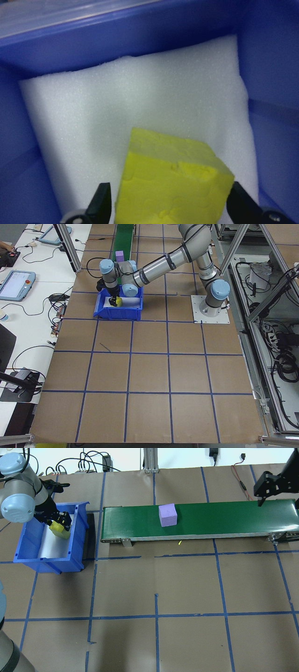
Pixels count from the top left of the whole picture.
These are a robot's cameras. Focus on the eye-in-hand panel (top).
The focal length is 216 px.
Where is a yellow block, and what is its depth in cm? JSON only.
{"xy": [173, 182], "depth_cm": 11.9}
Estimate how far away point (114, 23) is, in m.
0.131
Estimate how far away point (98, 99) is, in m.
0.171
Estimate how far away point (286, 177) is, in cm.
14.3
